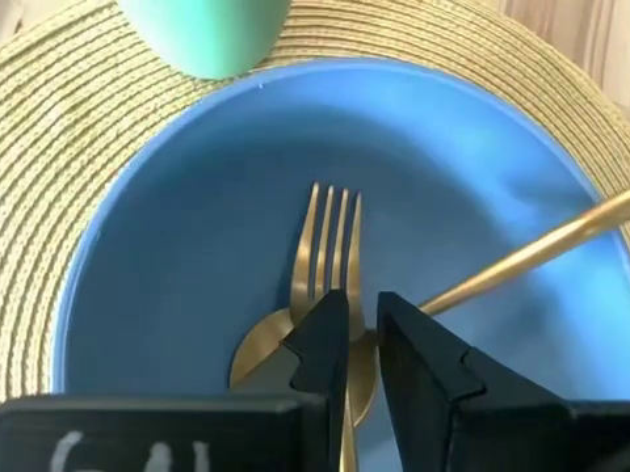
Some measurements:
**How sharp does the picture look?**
Slightly soft, but clear enough

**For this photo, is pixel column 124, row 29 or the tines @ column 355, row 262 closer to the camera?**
the tines @ column 355, row 262

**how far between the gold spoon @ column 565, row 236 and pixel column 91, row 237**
4.7 inches

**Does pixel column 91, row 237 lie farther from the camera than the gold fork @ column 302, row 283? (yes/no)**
no

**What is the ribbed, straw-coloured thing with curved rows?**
It's a round woven placemat.

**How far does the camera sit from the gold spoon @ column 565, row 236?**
4.2 inches

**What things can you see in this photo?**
A gold fork and a gold spoon in a blue dish, a woven mat, part of a mint-green object, a wooden surface and black gripper jaws.

